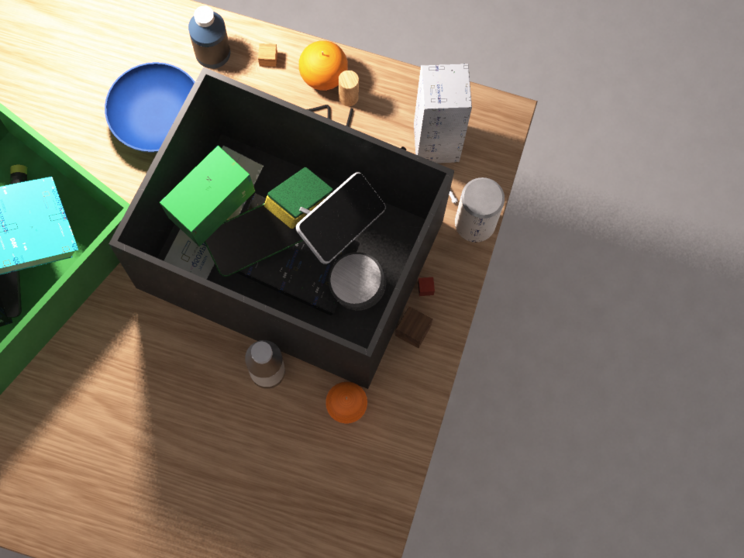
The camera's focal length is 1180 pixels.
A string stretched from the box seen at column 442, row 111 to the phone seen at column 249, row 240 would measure 1.1 feet.
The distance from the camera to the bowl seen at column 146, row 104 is 6.4 feet.
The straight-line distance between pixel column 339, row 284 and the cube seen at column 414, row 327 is 0.4 feet.
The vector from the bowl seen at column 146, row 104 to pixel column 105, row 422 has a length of 1.7 feet.
